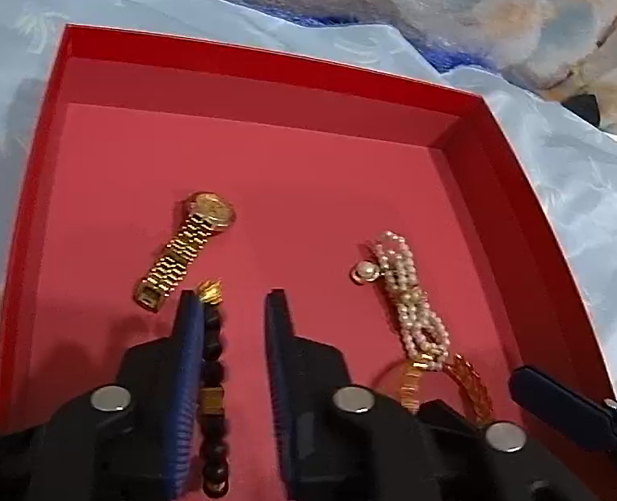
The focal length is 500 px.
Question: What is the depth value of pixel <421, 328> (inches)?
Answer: About 8.9 in from the camera.

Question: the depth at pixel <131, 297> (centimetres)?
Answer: I'd say 18.6 cm.

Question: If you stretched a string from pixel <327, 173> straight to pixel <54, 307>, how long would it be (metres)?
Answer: ~0.155 m

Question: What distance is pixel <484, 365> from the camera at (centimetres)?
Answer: 23.7 cm from the camera.

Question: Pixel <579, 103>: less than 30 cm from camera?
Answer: No.

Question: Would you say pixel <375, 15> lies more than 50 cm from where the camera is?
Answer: No.

